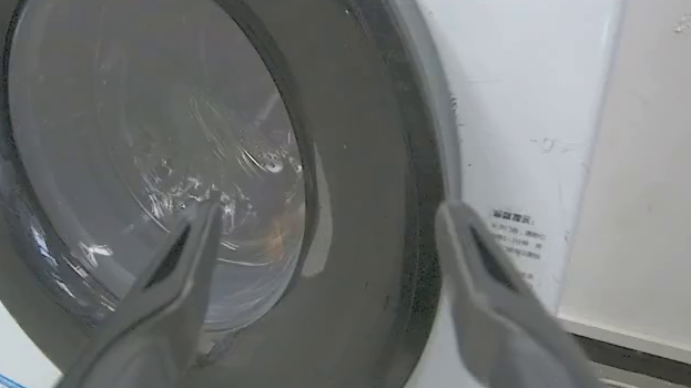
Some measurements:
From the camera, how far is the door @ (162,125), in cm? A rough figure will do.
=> 43
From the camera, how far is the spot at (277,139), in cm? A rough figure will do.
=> 38
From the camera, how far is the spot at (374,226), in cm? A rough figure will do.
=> 30
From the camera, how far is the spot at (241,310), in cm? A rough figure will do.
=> 41
